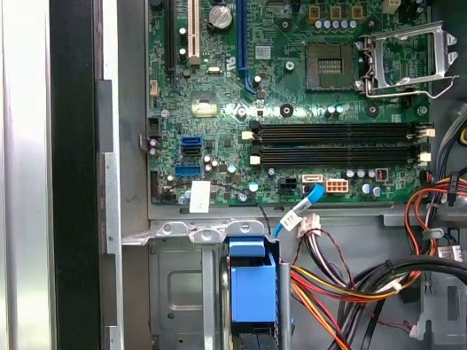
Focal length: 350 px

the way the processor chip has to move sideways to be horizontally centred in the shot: left.
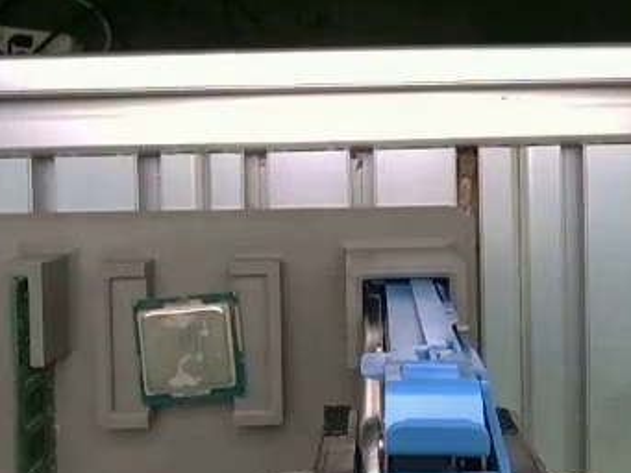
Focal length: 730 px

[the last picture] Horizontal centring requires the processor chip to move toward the right.
